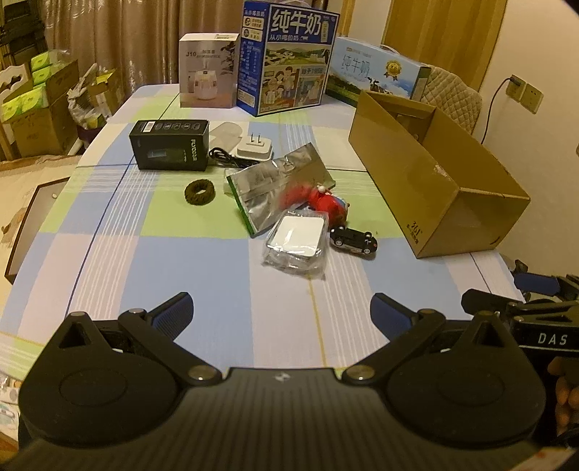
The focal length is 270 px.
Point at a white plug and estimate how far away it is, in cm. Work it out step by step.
Position in the image: (252, 148)
Opposite edges: (238, 145), (271, 149)
Size in pixels = √((271 - 238)² + (149 - 145)²) = 33 px
Real size ≈ 5.9 cm
Depth = focal length × real size / size in pixels = 270 × 5.9 / 33 = 48.3 cm
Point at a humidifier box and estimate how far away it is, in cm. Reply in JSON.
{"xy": [208, 56], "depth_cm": 51.1}
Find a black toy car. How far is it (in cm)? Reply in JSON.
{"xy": [354, 241], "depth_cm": 34.5}
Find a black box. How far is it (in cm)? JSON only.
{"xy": [163, 144], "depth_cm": 38.9}
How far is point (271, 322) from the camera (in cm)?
27.4
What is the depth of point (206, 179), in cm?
42.8
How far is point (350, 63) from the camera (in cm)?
67.3
